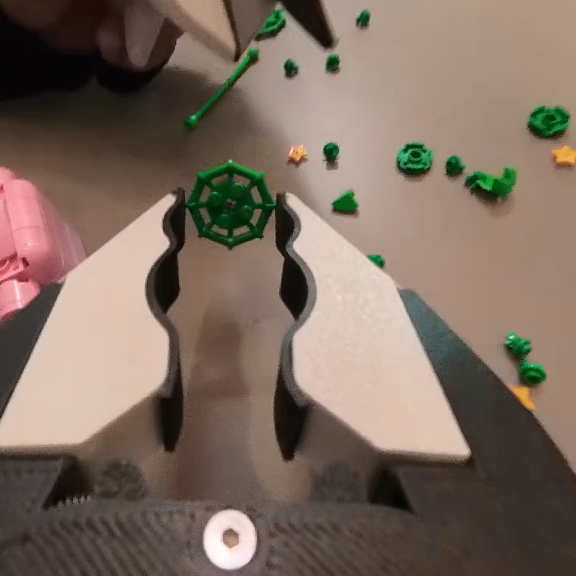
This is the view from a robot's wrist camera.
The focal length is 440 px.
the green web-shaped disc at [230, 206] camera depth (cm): 15
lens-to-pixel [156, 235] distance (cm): 10
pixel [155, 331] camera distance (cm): 8
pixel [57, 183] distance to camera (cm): 22
